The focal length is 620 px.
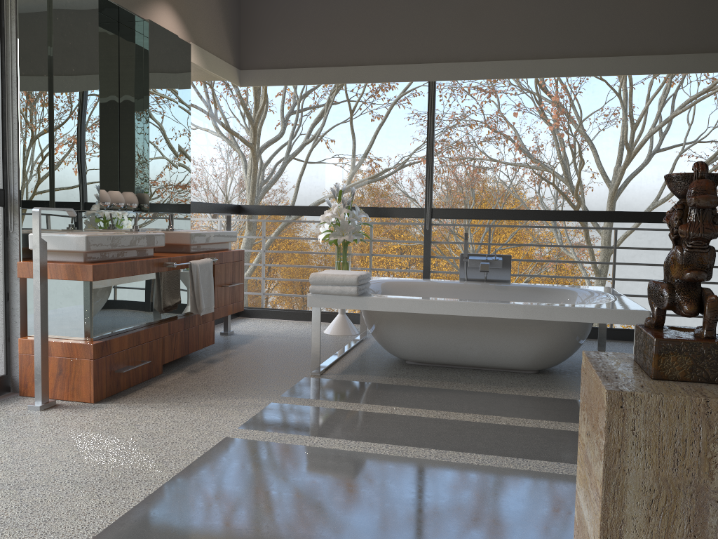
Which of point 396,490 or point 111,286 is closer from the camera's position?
point 396,490

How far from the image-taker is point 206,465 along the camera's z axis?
2.41m

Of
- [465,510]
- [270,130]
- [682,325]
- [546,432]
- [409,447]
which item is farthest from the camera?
[270,130]

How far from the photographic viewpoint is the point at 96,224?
385 cm

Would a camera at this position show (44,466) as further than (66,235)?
No

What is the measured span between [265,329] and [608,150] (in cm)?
426

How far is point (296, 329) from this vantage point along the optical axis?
213 inches

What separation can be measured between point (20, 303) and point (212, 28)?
3.01 metres

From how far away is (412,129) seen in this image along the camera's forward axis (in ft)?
24.6

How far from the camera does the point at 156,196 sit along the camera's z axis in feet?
14.6

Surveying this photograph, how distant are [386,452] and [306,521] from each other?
0.67 meters

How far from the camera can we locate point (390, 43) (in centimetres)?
548

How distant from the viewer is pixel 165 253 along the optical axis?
4.18 m

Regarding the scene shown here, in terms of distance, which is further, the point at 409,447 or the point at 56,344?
the point at 56,344

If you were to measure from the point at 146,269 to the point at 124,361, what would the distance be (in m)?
0.53

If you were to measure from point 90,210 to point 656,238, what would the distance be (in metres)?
5.69

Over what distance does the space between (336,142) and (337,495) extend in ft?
19.9

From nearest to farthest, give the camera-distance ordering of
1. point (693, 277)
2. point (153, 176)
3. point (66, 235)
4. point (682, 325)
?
point (693, 277) → point (66, 235) → point (153, 176) → point (682, 325)

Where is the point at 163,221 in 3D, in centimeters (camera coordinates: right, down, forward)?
(-145, -31, 460)

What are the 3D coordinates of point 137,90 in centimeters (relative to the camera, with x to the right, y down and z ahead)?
(-155, -120, 434)

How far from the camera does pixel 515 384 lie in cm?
371

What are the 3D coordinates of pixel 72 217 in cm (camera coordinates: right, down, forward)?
(-167, -27, 364)

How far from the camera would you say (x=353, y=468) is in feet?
7.91
